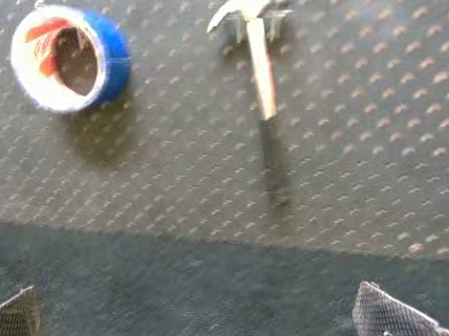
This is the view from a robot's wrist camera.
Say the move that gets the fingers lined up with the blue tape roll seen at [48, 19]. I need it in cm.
Correction is 13.6 centimeters to the left and 6.0 centimeters up.
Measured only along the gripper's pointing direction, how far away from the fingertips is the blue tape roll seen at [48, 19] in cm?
25.9 centimeters more.
